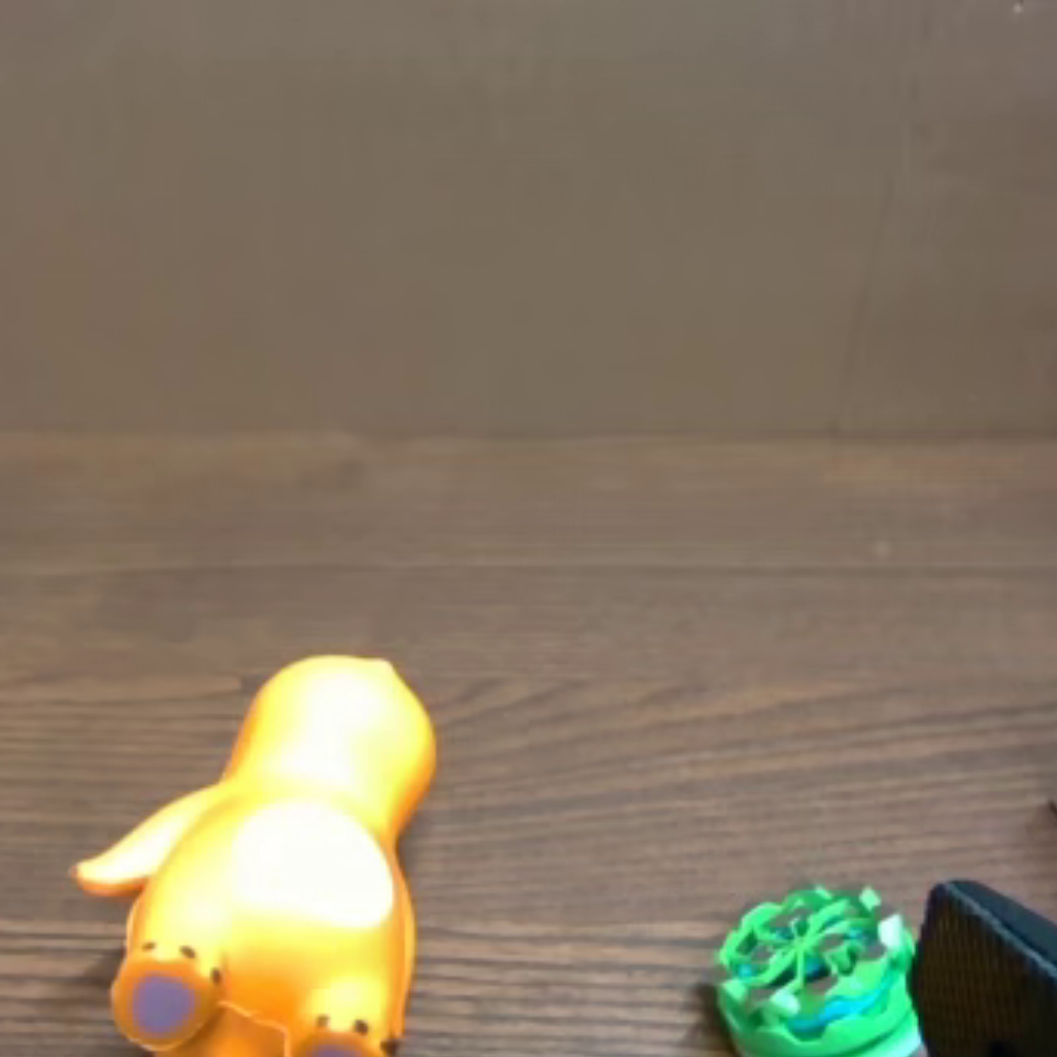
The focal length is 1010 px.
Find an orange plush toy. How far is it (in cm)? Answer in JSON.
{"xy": [261, 987], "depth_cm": 20.9}
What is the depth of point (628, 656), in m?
0.41
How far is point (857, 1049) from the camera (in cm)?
23.2
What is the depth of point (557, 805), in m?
0.34
